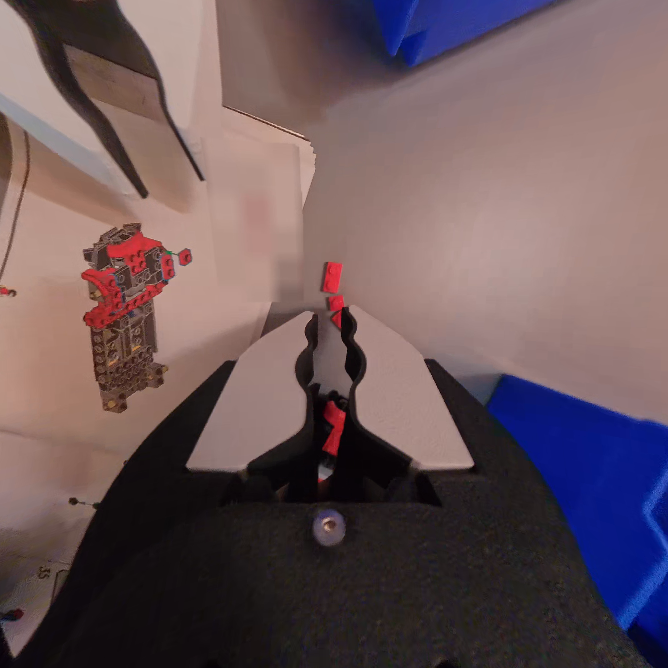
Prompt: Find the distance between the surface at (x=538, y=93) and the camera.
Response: Close to 144 mm.

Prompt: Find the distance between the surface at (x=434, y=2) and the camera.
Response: Close to 92 mm.

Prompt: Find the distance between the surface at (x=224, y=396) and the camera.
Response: Close to 81 mm.

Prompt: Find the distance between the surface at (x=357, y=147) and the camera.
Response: Close to 144 mm.

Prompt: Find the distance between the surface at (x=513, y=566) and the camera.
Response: Close to 45 mm.

